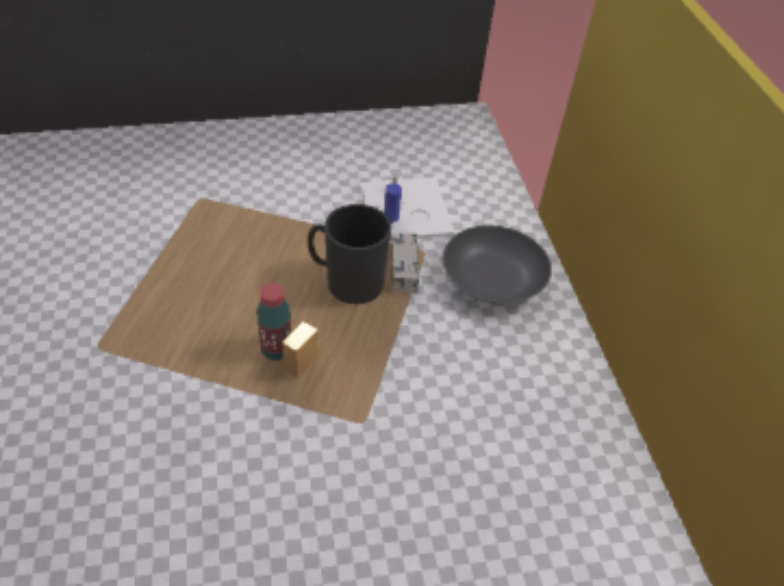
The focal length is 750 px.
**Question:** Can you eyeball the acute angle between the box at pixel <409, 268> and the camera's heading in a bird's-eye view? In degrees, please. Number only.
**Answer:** 5

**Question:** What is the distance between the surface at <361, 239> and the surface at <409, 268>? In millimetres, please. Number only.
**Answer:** 82

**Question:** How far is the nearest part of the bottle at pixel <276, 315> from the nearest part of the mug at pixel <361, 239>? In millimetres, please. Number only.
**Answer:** 98

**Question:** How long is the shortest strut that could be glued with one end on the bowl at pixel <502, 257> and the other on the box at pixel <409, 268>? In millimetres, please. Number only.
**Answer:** 36

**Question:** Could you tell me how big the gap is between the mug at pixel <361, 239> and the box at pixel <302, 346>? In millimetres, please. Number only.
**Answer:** 101

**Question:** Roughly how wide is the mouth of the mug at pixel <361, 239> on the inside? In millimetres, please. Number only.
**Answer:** 85

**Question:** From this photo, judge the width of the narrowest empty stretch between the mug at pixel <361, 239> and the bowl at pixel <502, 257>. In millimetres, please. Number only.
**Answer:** 85

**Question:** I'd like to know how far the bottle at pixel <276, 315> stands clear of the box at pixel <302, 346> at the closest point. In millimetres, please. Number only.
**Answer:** 12

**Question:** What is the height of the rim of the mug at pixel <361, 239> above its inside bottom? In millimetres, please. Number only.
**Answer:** 114

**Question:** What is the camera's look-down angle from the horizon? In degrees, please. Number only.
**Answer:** 48

